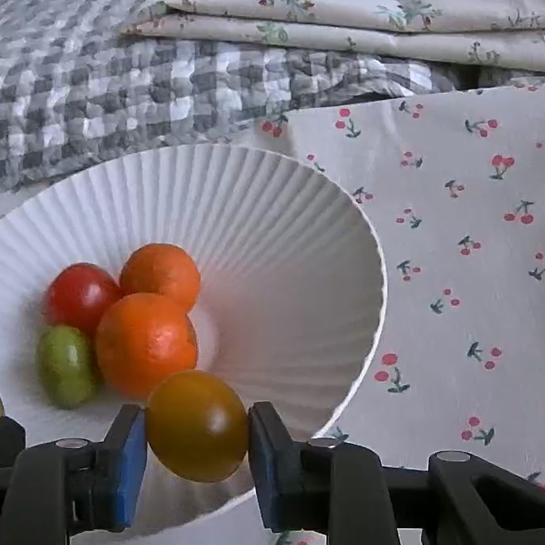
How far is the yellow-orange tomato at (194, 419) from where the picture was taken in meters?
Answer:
Estimated at 0.131 m.
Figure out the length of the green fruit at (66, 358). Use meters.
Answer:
It's 0.034 m long.
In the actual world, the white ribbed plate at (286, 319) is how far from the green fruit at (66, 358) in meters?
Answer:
approx 0.088 m
